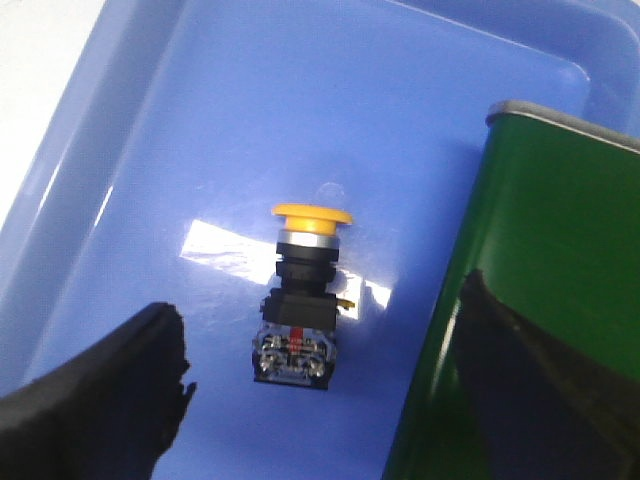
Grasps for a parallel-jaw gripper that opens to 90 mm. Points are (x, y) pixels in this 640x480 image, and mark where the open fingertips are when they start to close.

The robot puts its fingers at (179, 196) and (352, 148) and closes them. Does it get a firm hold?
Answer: No

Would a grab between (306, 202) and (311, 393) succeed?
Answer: Yes

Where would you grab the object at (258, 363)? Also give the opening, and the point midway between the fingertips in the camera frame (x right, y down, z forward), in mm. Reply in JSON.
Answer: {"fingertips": [[210, 317], [388, 264]], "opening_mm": 89, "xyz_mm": [-10, 35, 235]}

